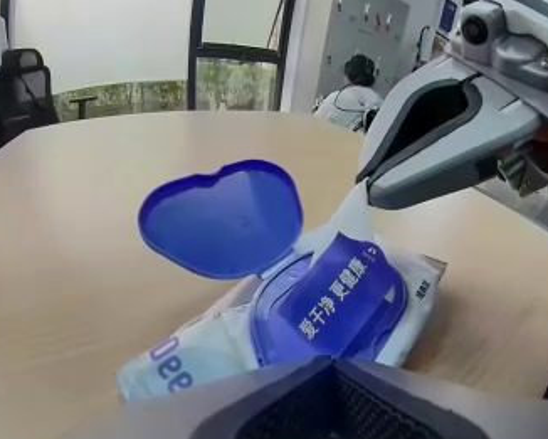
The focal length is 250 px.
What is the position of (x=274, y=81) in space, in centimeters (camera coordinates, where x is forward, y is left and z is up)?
(269.9, 3.4, 154.1)

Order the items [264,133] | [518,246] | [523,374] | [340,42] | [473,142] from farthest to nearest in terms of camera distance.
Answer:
[340,42], [264,133], [518,246], [523,374], [473,142]

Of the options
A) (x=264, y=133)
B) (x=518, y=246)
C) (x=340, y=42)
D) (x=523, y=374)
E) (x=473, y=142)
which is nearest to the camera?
(x=473, y=142)

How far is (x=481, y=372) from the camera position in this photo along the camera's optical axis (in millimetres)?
148

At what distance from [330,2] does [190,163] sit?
2.271 meters

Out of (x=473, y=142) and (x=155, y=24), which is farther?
(x=155, y=24)

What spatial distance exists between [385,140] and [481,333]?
8.38 inches

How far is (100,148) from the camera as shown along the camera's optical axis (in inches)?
19.64

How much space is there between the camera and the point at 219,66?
7.983 feet

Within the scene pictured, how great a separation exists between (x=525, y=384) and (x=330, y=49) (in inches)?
98.93

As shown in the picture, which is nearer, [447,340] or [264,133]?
[447,340]

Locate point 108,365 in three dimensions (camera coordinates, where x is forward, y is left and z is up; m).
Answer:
(0.151, 0.119, -0.097)

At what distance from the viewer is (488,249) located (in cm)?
28.7

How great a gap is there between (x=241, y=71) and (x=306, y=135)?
2.315 meters

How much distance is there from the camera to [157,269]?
235mm

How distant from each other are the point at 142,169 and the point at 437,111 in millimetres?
435

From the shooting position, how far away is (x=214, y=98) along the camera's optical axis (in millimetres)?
2596

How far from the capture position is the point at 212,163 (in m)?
0.465

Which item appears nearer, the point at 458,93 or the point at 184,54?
the point at 458,93

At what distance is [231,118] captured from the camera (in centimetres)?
77.6

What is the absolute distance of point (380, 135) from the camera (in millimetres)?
141

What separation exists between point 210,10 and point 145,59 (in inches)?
30.06

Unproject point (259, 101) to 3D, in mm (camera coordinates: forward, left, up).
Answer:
(2787, 192, 1327)
